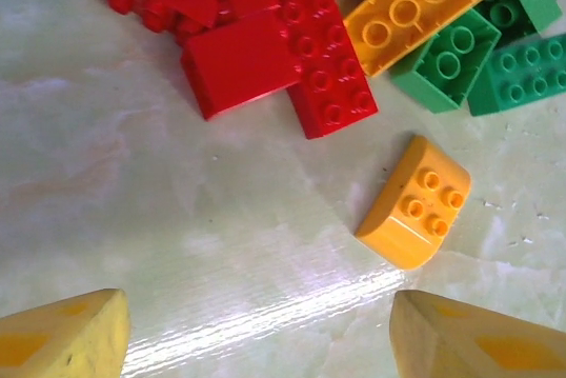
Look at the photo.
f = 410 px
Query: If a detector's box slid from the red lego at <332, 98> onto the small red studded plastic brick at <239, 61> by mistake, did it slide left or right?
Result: left
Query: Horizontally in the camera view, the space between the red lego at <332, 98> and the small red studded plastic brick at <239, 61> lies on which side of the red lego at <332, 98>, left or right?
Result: left
